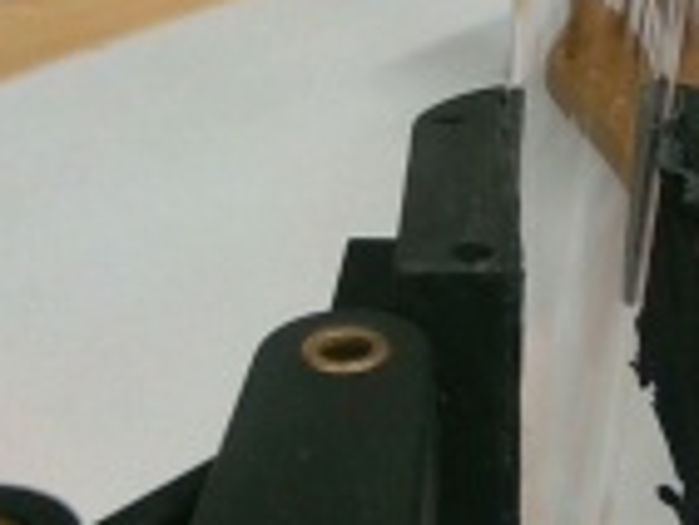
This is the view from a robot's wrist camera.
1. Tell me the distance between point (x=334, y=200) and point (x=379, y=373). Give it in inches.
Approx. 12.2 in.
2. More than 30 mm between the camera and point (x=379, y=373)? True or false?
True.
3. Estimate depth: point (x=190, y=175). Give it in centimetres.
Approx. 38.9 cm.
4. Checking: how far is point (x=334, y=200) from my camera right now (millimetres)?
Approx. 378 mm.
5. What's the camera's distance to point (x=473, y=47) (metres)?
Approx. 0.449 m.
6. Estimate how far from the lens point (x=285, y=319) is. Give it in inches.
Approx. 13.3 in.
